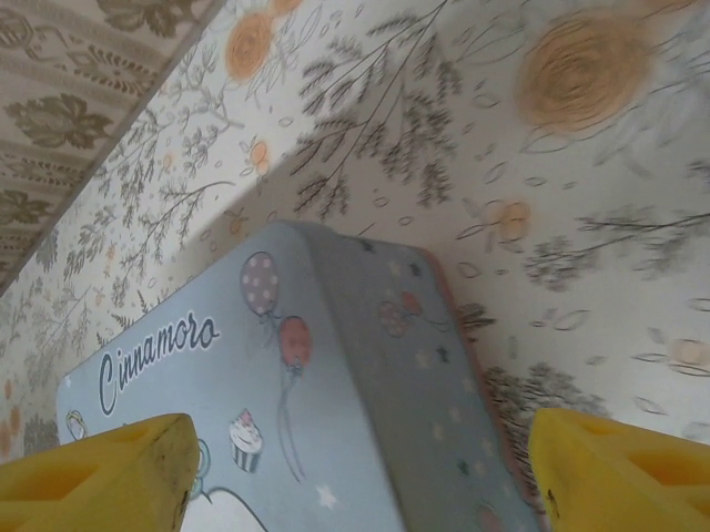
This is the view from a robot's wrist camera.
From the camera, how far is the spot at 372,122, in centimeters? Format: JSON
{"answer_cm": 19.2}
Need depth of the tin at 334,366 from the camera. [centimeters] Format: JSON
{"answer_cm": 10.0}
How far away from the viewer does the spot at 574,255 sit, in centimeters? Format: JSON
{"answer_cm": 14.1}
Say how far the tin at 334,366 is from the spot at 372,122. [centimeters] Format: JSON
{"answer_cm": 12.7}
